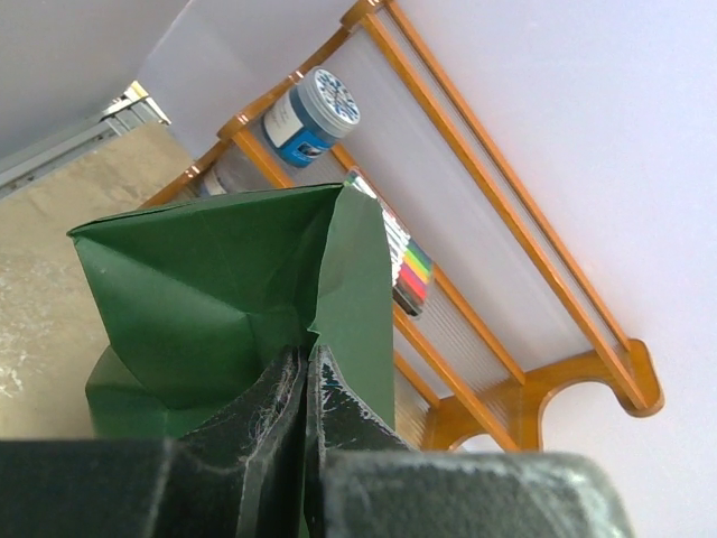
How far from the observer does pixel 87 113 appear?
1.687 ft

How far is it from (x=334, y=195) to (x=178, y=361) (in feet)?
0.243

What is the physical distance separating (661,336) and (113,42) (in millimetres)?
664

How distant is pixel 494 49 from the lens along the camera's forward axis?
0.457 meters

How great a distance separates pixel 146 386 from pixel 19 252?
0.306 metres

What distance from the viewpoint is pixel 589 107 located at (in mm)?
465

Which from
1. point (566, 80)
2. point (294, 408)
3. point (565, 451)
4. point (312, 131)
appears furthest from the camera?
point (565, 451)

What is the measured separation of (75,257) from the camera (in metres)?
0.414

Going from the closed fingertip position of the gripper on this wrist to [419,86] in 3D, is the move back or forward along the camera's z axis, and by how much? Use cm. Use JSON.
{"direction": "forward", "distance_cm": 26.4}

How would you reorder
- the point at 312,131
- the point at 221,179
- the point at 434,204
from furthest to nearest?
the point at 434,204 → the point at 221,179 → the point at 312,131

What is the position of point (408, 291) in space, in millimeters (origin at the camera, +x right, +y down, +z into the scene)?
(50, 23, 494)

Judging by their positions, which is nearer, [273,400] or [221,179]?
[273,400]

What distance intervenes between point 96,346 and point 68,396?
0.155 feet

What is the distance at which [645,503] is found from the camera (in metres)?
0.758

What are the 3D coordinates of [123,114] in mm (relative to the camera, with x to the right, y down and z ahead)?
(-276, -181, 551)

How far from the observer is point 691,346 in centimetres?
58.1

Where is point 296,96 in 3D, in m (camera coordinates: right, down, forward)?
(-0.055, -0.151, 0.422)

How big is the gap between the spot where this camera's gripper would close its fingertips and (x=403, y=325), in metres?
0.339

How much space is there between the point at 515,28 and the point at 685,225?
0.264 metres

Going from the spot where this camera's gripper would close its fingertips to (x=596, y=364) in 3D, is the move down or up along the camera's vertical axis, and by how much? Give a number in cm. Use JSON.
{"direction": "down", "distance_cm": 9.0}

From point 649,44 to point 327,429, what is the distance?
483 millimetres

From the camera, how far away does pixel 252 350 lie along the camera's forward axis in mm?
151

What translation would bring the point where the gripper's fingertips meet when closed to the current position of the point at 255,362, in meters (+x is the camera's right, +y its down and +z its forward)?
(-0.018, 0.004, 0.005)

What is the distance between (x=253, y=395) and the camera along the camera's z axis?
98mm

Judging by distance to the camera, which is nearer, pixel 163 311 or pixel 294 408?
pixel 294 408

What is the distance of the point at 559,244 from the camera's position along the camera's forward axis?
0.540 m

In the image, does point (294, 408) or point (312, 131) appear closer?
point (294, 408)
